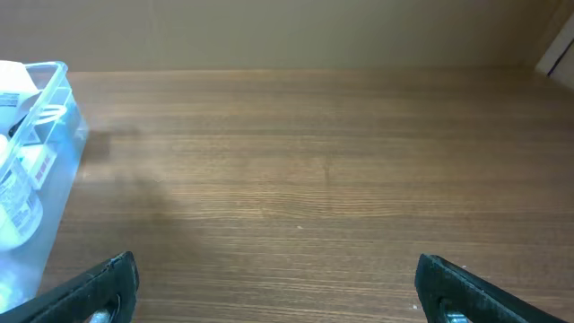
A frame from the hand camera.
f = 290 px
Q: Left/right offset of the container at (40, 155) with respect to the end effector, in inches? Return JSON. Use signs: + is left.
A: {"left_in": 9.8}
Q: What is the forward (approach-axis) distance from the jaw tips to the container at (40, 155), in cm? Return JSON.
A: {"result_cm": 19.6}
